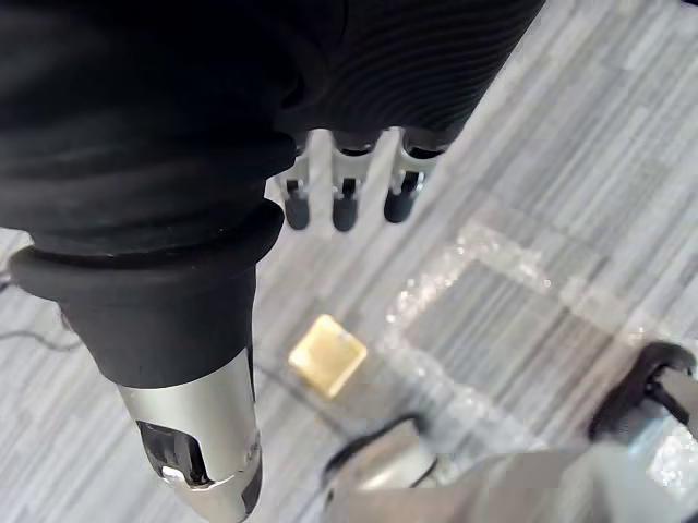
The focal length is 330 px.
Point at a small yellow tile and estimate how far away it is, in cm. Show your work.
Location: (328, 354)
Endpoints: (307, 381), (346, 332)
Span in the image = √((346 - 307)² + (381 - 332)²) = 63 px
Physical span ≈ 11.0 cm
Depth = focal length · physical span / span in the image = 330 · 11.0 / 63 = 57.6 cm
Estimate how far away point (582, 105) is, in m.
0.596
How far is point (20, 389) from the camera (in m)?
0.731
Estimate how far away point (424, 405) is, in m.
0.550
